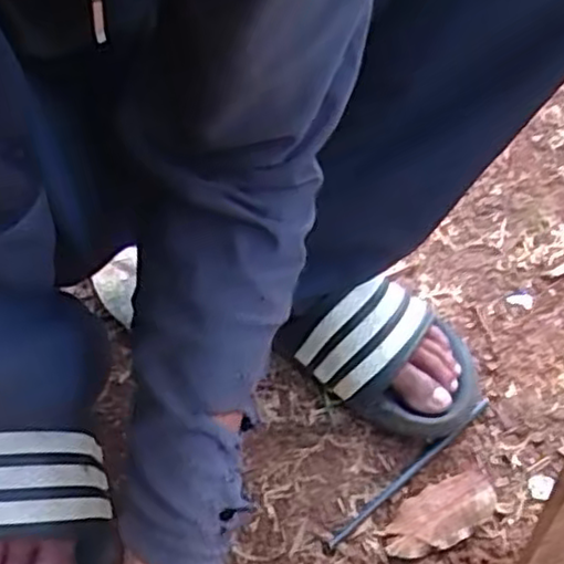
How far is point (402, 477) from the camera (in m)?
0.581
